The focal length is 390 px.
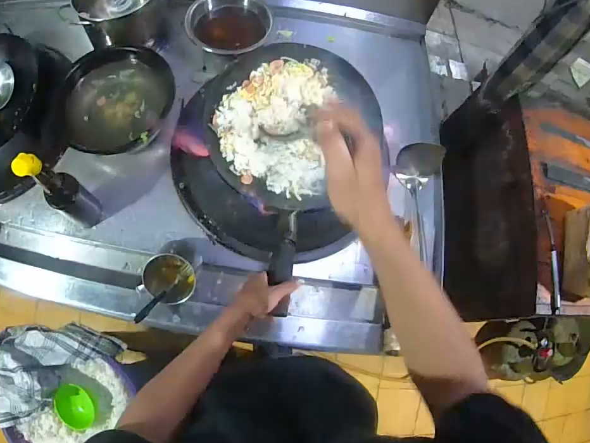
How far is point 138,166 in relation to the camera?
0.80 m

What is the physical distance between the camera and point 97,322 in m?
1.25

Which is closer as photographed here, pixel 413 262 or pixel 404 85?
pixel 413 262

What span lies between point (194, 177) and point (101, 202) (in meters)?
0.22

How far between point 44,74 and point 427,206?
3.105 ft

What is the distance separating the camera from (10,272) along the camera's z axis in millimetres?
655

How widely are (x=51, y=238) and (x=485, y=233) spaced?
1.12 meters

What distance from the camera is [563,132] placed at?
32.97 inches

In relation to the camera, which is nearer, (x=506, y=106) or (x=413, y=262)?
(x=413, y=262)

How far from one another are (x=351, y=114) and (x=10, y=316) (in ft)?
5.10

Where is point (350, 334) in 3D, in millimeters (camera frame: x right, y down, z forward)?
(115, 219, 744)

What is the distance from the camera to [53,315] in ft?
4.19

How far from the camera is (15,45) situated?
26.97 inches

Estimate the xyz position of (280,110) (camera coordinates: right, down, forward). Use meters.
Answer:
(-0.026, -0.232, 0.806)

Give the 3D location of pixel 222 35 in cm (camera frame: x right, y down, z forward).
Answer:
(-16.6, -45.8, 87.8)

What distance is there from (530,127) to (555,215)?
0.23 meters

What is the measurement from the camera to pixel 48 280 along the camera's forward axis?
66.9 centimetres

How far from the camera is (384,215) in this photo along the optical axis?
1.224ft

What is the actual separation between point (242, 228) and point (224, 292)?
14.3 centimetres

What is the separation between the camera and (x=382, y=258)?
1.253 feet
